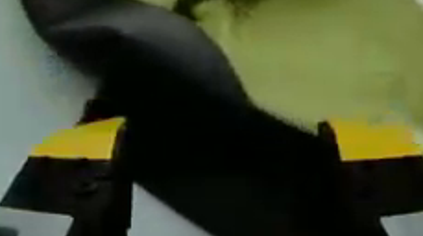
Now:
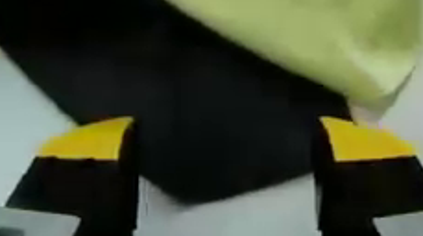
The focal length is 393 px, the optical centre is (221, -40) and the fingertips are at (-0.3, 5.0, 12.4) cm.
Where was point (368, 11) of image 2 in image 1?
[419, 93]
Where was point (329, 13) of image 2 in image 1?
[386, 98]
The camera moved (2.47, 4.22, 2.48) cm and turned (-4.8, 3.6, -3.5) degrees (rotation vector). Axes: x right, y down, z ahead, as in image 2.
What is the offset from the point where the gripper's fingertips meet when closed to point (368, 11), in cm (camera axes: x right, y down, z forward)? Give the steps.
Match in image 1: (419, 93)
Lens distortion: too large to triangulate
Estimated depth ≈ 20.1 cm
Right of the camera ≈ 7.9 cm
Down from the camera ≈ 2.8 cm
Offset = (right, down, depth) - fingertips = (7.9, 2.8, 20.1) - (-0.3, 5.0, 12.4) = (8.2, -2.2, 7.7) cm
Would the fingertips close on that exact spot? no
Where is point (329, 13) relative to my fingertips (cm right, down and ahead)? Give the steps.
Match in image 1: (386, 98)
Lens distortion: too large to triangulate
Estimated depth ≈ 19.7 cm
Right of the camera ≈ 5.6 cm
Down from the camera ≈ 2.7 cm
Offset = (right, down, depth) - fingertips = (5.6, 2.7, 19.7) - (-0.3, 5.0, 12.4) = (5.9, -2.3, 7.3) cm
Would the fingertips close on that exact spot? no
